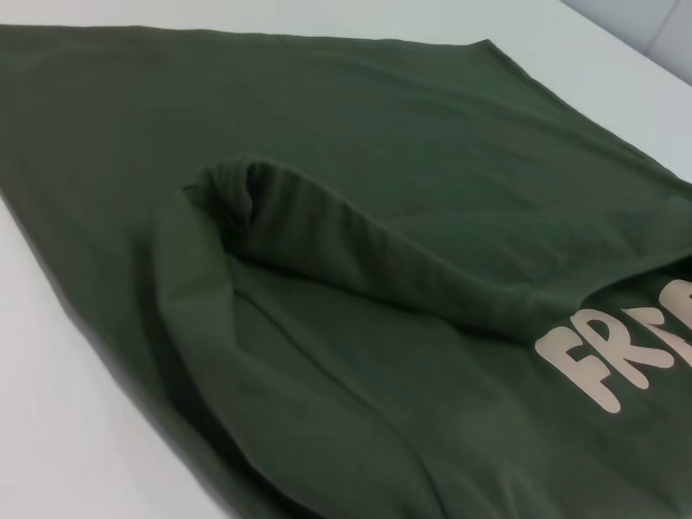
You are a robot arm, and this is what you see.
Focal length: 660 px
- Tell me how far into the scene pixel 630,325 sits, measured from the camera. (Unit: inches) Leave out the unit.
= 14.3
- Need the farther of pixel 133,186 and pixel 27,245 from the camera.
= pixel 133,186
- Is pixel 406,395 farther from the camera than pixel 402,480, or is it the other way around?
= pixel 406,395
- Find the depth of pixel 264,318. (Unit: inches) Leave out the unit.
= 10.6
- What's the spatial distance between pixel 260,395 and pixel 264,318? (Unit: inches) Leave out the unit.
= 1.7
